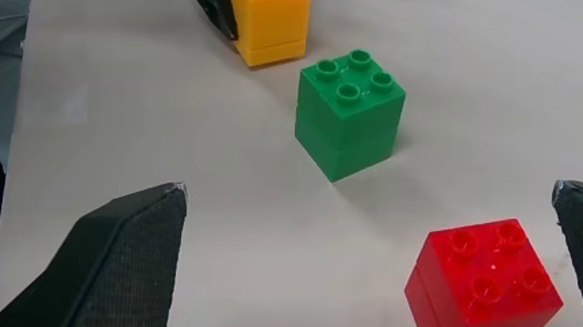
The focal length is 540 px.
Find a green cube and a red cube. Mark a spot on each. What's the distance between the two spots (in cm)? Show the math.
Green cube: pixel (349, 100), depth ≈ 18.7 cm
Red cube: pixel (482, 293), depth ≈ 14.0 cm
Offset in the image plane ≈ 6.3 cm
Depth offset = 18.7 - 14.0 = 4.7 cm
Straight-line distance = √(offset in the image plane² + depth offset²) = √(6.3² + 4.7²) = 7.9 cm
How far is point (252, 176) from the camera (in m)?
0.211
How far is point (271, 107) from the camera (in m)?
0.238
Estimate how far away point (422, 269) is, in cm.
15.9
